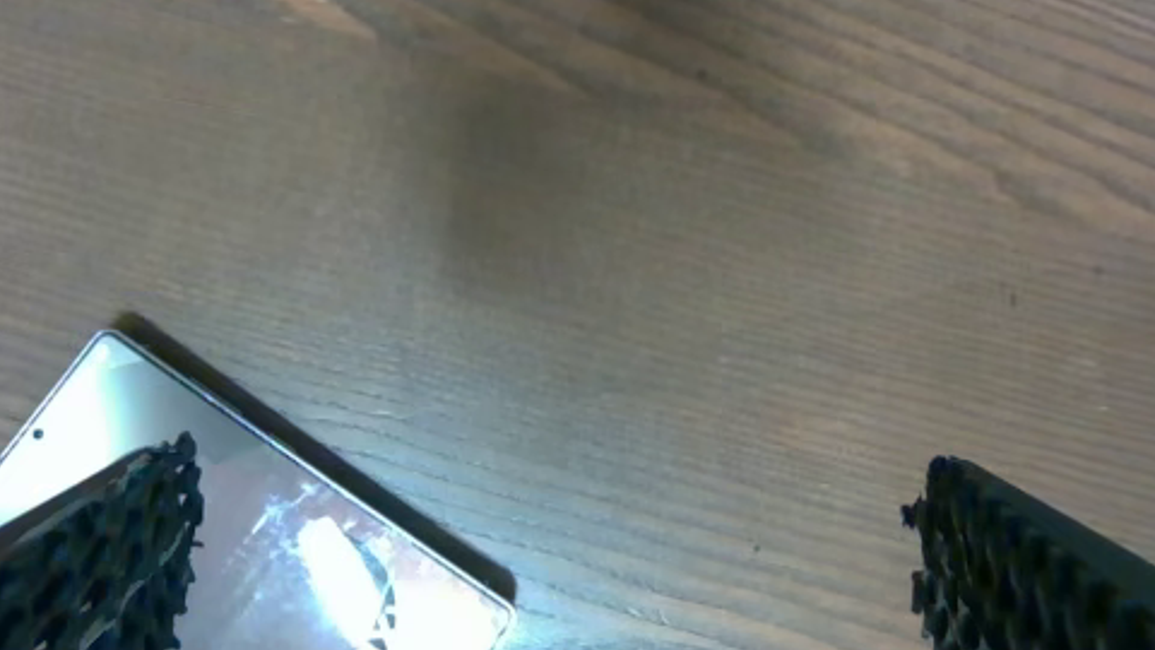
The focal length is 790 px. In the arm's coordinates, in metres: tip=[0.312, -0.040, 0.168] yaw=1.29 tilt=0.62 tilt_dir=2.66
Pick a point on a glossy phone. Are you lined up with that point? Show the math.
Glossy phone: at (234, 538)
Spot straight below the gripper: (499, 397)
Gap right in the picture ≈ -0.083 m
Gap up in the picture ≈ -0.044 m
Picture right, in the arm's axes = (cos(yaw), sin(yaw)) = (cos(1.29), sin(1.29)) = (0.277, 0.961)
Picture up, in the arm's axes = (-sin(yaw), cos(yaw)) = (-0.961, 0.277)
Move = gap right * picture right + gap up * picture up = -0.083 * (0.277, 0.961) + (-0.044) * (-0.961, 0.277) = (0.019, -0.092) m
Target = tip + move = (0.312, -0.040) + (0.019, -0.092) = (0.331, -0.132) m
Distance to move = sqrt(0.019^2 + (-0.092)^2) = 0.094 m
Lined up (within 0.02 m)? 0.094 >= 0.02, so no
